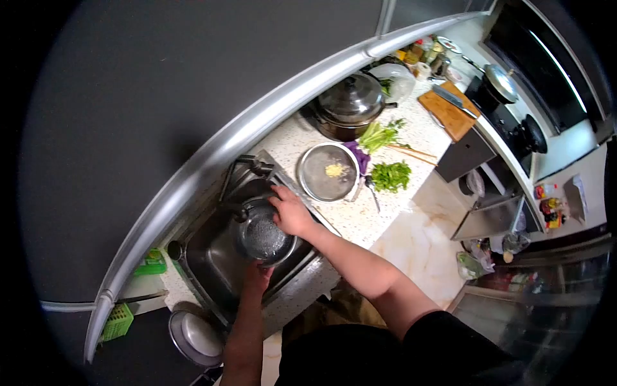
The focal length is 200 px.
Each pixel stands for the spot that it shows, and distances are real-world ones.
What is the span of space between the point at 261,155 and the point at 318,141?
23.2 cm

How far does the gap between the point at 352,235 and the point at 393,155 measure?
0.36 metres

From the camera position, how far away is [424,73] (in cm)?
83.9

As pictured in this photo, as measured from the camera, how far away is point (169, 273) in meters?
0.60

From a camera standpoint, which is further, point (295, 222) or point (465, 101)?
point (465, 101)

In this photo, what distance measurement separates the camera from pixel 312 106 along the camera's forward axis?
66.5cm

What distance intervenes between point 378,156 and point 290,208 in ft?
1.44

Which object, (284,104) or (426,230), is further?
(426,230)

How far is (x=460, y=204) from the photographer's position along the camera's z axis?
143.4 cm

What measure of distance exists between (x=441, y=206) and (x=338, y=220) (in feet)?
4.15

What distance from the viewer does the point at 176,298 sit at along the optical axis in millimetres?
561

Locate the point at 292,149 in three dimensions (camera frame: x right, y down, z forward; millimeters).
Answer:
(-104, -142, 753)

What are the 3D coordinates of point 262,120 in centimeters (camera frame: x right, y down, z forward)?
(-4.4, -5.1, 14.3)

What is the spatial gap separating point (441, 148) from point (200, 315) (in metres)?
1.25

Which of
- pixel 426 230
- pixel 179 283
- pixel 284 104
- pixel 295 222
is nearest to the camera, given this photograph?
pixel 284 104

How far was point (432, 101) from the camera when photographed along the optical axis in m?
0.85

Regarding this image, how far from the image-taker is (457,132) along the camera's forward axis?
0.80m

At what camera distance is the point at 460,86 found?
0.90 meters

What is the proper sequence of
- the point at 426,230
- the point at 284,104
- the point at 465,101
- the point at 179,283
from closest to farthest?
the point at 284,104, the point at 179,283, the point at 465,101, the point at 426,230

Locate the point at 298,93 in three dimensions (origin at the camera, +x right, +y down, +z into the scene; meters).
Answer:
(-0.018, -0.078, 0.153)

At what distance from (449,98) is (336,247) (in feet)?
3.41

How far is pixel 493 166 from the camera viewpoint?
1.04 m
